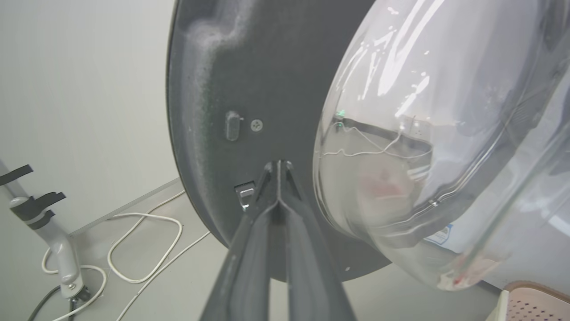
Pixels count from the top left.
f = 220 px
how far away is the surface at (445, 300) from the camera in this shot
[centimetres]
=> Maybe 51.0 centimetres.
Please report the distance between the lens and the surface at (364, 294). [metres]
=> 0.544 metres from the camera.
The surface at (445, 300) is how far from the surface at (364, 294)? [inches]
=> About 7.7 inches.
